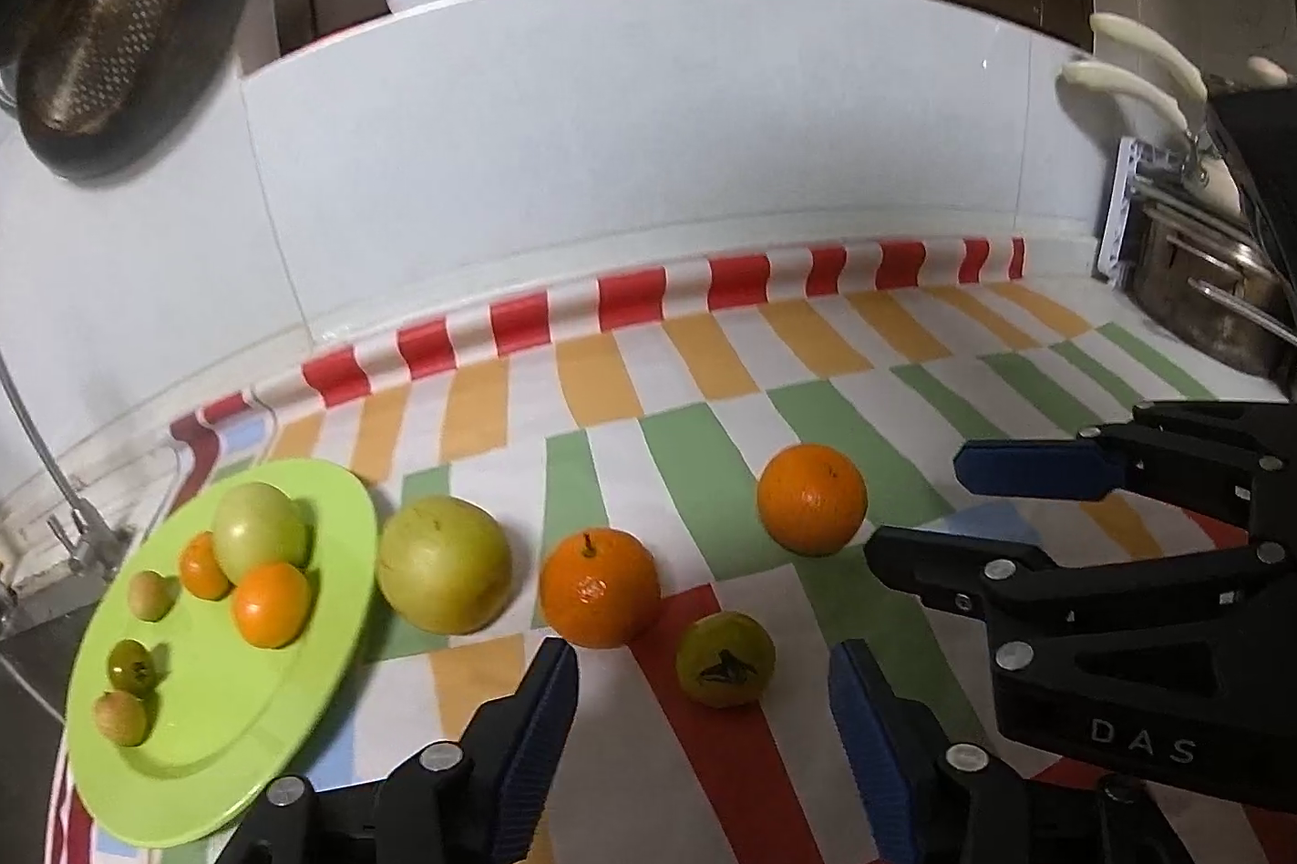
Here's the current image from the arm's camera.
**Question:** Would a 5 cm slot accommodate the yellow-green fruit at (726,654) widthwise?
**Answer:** Yes.

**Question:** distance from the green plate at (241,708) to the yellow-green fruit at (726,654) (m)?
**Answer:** About 0.196 m.

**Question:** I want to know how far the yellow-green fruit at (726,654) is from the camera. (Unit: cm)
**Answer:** About 15.4 cm.

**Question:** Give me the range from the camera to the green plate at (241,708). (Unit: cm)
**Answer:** About 15.7 cm.

